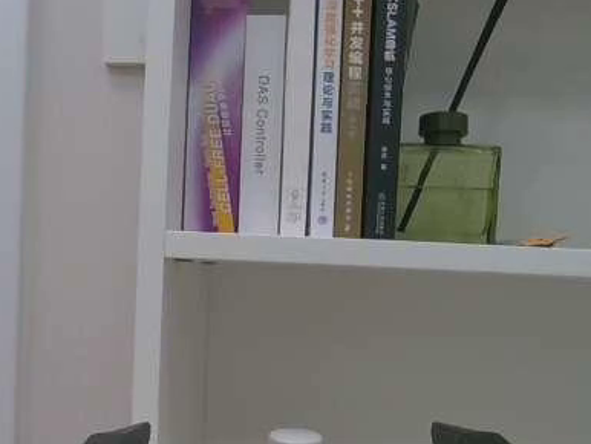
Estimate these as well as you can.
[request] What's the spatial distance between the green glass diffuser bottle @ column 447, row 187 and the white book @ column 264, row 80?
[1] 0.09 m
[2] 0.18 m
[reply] [2]
